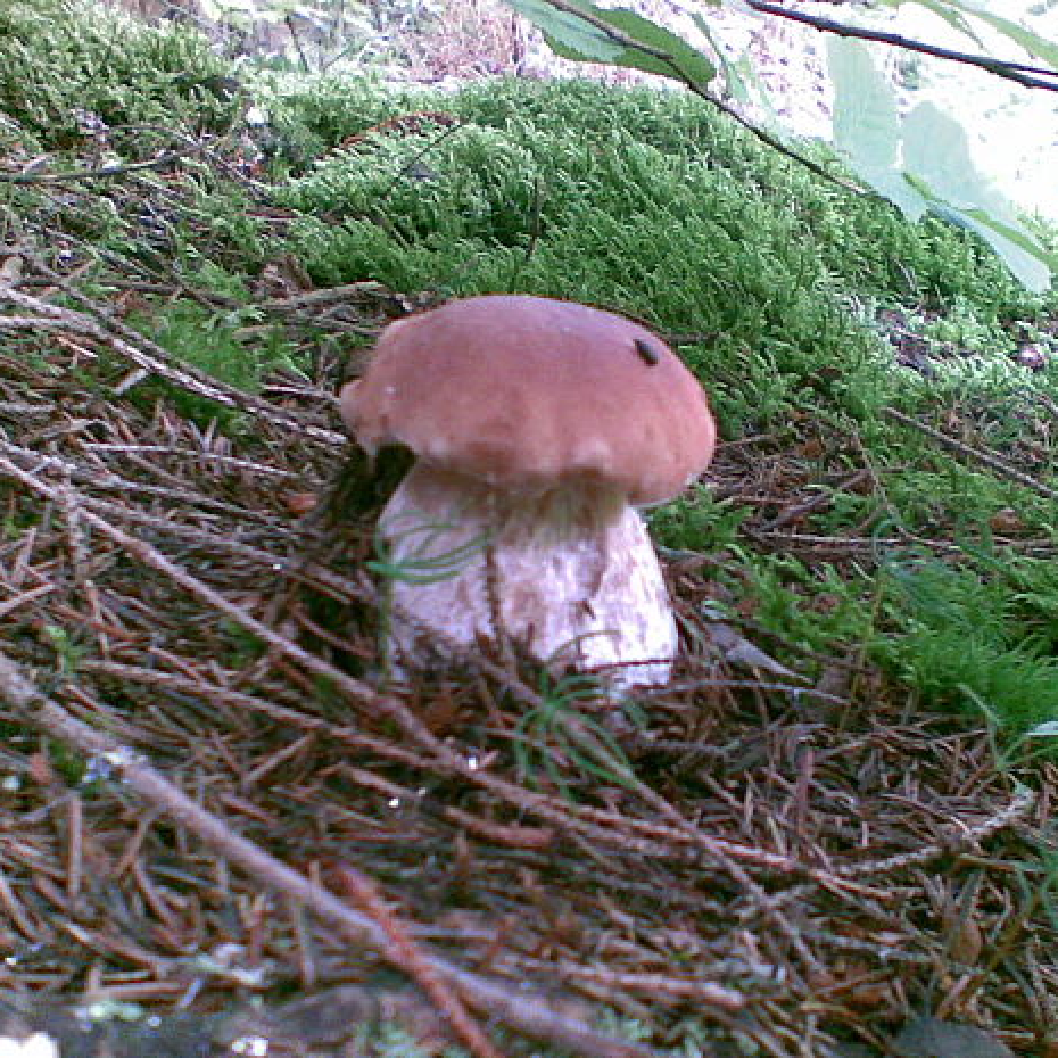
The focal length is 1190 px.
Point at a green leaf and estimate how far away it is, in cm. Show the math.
Pixel: (965, 189)
Edge pixels: (906, 114), (1043, 287)
Size in the image = √((1043 − 906)² + (287 − 114)²) = 221 px
Physical size ≈ 5.3 cm
Depth = focal length × physical size ÷ size in the image = 1190 × 5.3 ÷ 221 = 28.5 cm
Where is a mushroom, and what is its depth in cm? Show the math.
Pixel: (531, 481)
Edge pixels: (499, 294), (563, 667)
Size in the image = √((563 − 499)² + (667 − 294)²) = 378 px
Physical size ≈ 10.7 cm
Depth = focal length × physical size ÷ size in the image = 1190 × 10.7 ÷ 378 = 33.7 cm
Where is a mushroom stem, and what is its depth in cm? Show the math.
Pixel: (524, 579)
Edge pixels: (383, 542), (672, 615)
Size in the image = √((672 − 383)² + (615 − 542)²) = 298 px
Physical size ≈ 8.8 cm
Depth = focal length × physical size ÷ size in the image = 1190 × 8.8 ÷ 298 = 35.1 cm
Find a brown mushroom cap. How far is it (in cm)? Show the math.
Pixel: (533, 399)
Edge pixels: (346, 385), (711, 422)
Size in the image = √((711 − 346)² + (422 − 385)²) = 367 px
Physical size ≈ 9.8 cm
Depth = focal length × physical size ÷ size in the image = 1190 × 9.8 ÷ 367 = 31.8 cm
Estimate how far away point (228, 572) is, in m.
0.379
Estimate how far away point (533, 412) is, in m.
0.310
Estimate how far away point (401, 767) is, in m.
0.305
